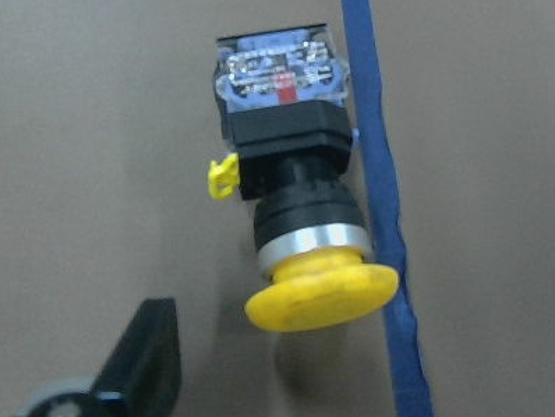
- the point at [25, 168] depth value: 0.203 metres
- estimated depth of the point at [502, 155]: 0.206 metres
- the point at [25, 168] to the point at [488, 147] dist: 0.146 metres
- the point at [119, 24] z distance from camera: 0.224 metres
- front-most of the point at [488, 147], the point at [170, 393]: The point at [170, 393]
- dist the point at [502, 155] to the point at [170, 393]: 0.130 metres
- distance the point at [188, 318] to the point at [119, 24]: 0.106 metres
